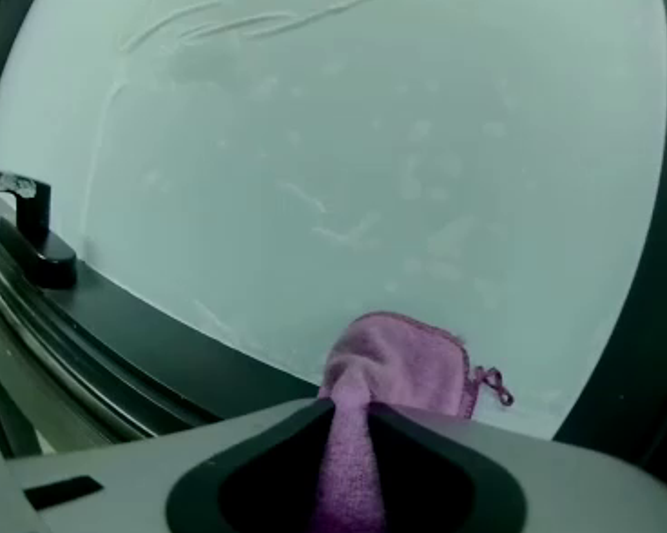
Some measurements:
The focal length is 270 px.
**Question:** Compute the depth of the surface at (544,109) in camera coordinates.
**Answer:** Roughly 10.8 centimeters.

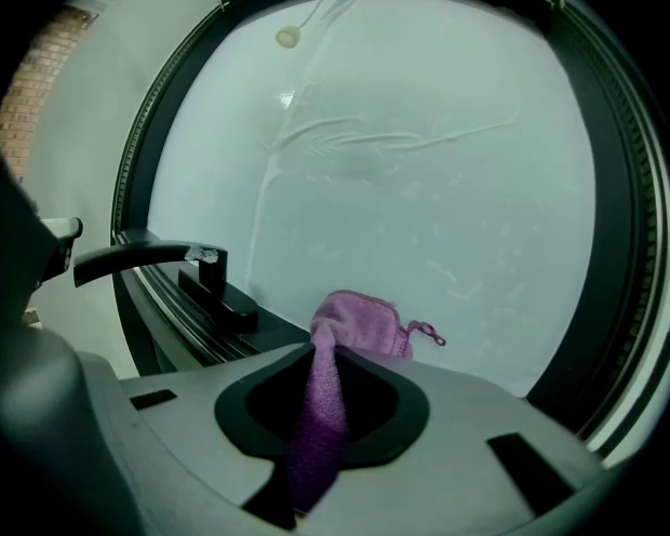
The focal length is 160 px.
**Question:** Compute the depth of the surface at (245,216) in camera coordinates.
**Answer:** Roughly 16.6 centimeters.

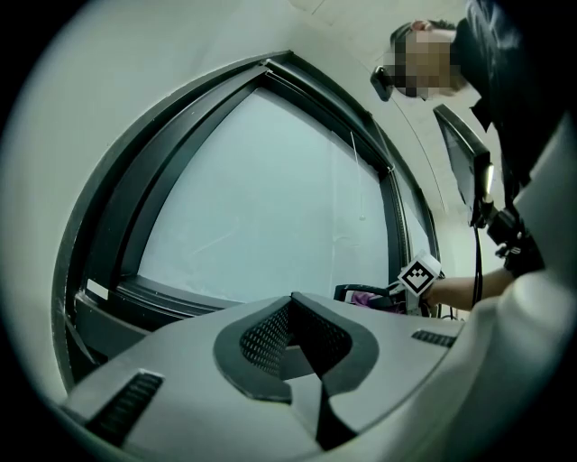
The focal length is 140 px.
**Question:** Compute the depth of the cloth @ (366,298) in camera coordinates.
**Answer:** Roughly 33.2 centimeters.

